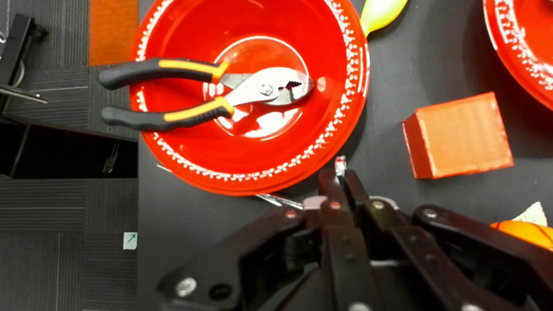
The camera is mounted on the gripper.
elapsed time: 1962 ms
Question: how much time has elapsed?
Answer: 1962 ms

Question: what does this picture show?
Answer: a black gripper over a dark table with pliers in a red bowl and a reddish block nearby.

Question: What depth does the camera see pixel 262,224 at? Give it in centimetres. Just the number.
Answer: 11.4

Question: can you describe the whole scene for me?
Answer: a dark tabletop holds a red bowl with a white patterned rim, and a pair of pliers is lying in it. to the right there's a reddish-orange block and part of another red dish, with something yellow-green near the top. a black gripper reaches in from the bottom, and grey carpet shows on the left.

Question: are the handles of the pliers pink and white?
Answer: no, the handles are black with yellow-orange parts.

